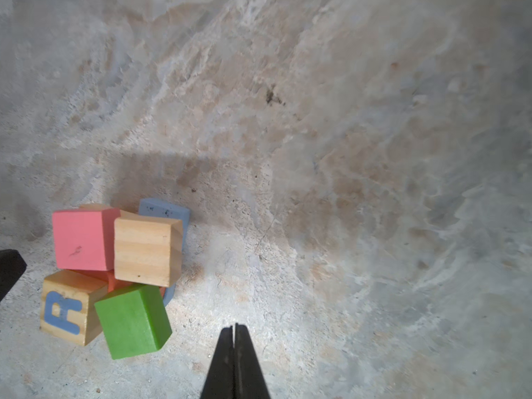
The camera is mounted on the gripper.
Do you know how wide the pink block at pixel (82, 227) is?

Approx. 3.3 cm.

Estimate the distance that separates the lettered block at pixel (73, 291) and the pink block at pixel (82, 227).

Approx. 3.3 cm.

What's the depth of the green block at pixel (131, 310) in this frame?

Approx. 11.8 cm.

